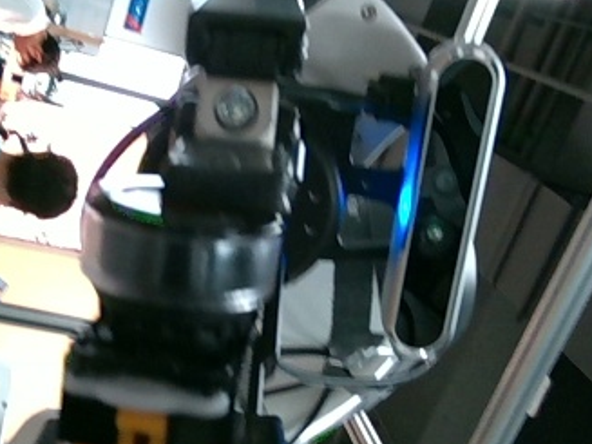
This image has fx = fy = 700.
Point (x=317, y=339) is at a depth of 38.3 centimeters.
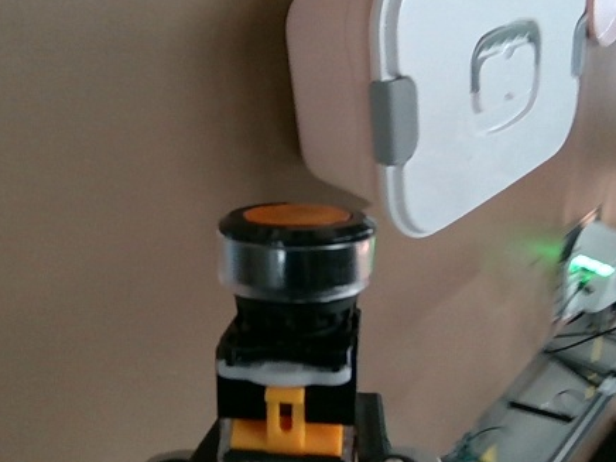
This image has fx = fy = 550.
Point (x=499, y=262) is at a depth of 91.1 centimeters.
